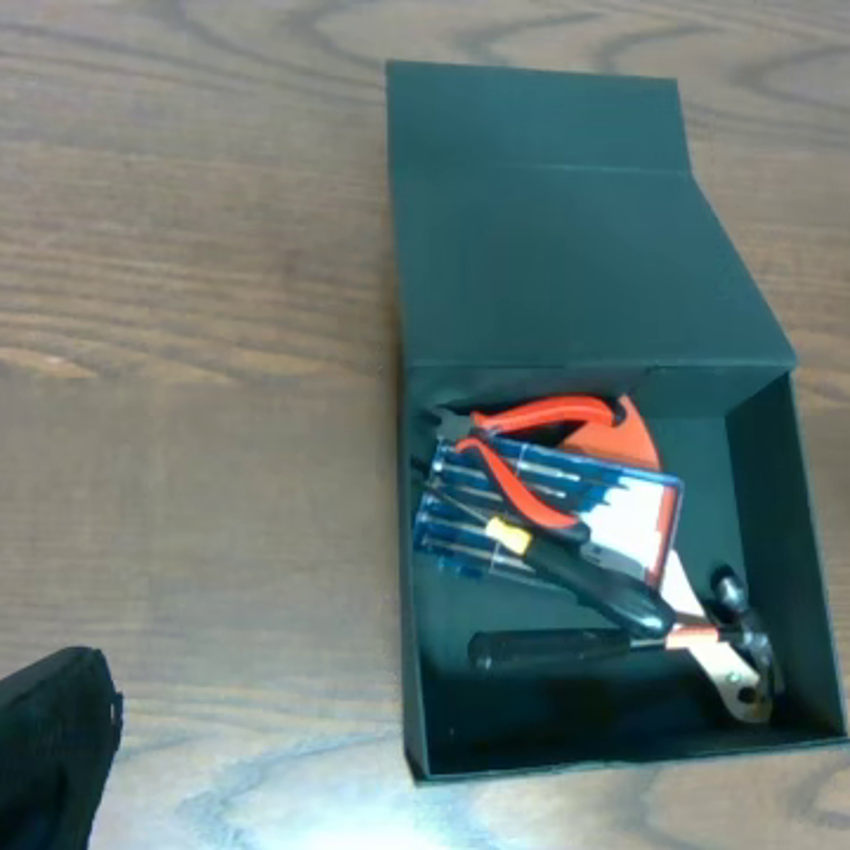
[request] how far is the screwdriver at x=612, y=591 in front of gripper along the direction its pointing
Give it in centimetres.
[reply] Roughly 20.6 cm
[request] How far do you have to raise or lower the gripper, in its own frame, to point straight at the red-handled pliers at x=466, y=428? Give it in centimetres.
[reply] Down: 10.5 cm
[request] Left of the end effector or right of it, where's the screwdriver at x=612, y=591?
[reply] Right
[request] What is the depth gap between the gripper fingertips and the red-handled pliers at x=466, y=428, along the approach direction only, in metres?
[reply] Roughly 0.287 m
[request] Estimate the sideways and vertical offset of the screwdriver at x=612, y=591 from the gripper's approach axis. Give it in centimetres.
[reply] Right: 5.3 cm, down: 14.6 cm
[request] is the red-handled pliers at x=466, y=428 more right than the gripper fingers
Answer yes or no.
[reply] No
